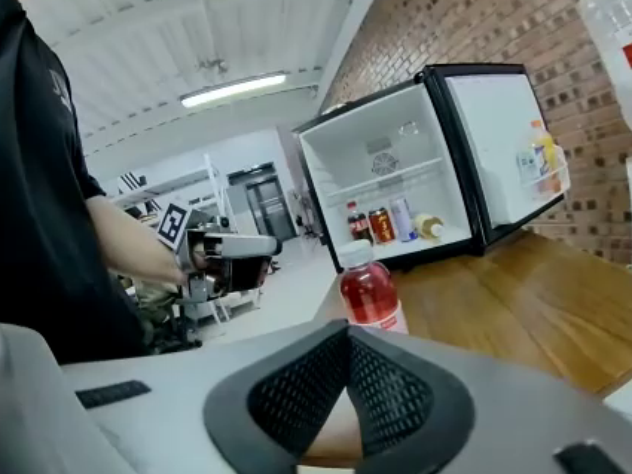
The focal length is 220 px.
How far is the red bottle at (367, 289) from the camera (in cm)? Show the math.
True size: about 5.9 cm
Edge pixels: (343, 297), (392, 283)
Apparent size = sqrt((392 - 343)^2 + (297 - 283)^2) = 51 px
Depth = focal length * true size / apparent size = 220 * 5.9 / 51 = 25.5 cm
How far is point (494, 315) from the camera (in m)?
0.299
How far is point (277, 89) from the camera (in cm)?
309.1
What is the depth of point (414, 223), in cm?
66.0
